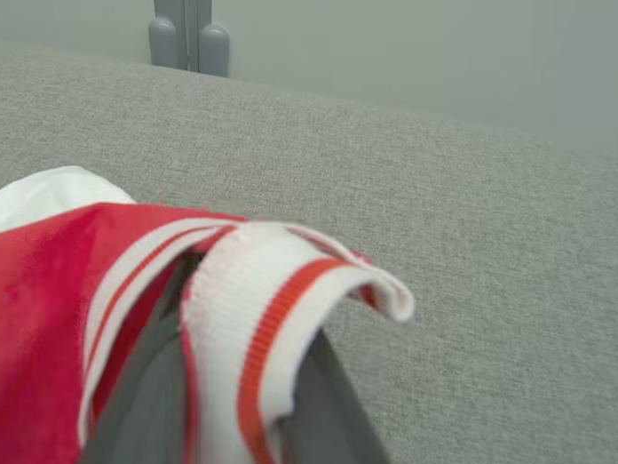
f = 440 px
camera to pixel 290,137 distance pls 25.0 cm
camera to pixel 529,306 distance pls 20.6 cm
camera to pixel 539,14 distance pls 51.1 cm
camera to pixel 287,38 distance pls 54.5 cm
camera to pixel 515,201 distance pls 24.8 cm
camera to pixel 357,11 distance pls 51.6 cm
